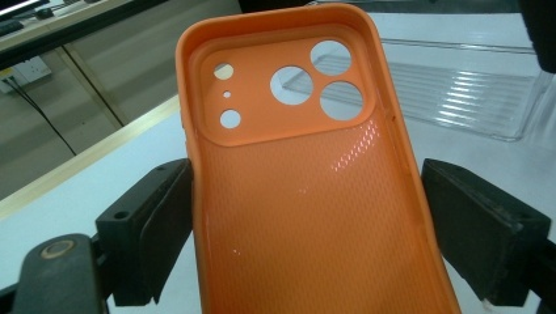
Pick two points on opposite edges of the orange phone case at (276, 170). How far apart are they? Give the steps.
Real size ≈ 6.8 cm
Opposite edges: (194, 180), (413, 156)
Size in pixels = sqrt((413 - 194)^2 + (180 - 156)^2) = 220 px
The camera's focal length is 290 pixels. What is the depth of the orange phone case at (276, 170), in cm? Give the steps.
Depth = focal length * real size / size in pixels = 290 * 6.8 / 220 = 9.0 cm
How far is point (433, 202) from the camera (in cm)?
8.4
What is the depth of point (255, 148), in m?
0.095
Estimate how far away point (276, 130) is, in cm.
9.7
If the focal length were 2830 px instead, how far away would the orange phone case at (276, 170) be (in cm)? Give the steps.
Depth = focal length * real size / size in pixels = 2830 * 6.8 / 220 = 87.5 cm
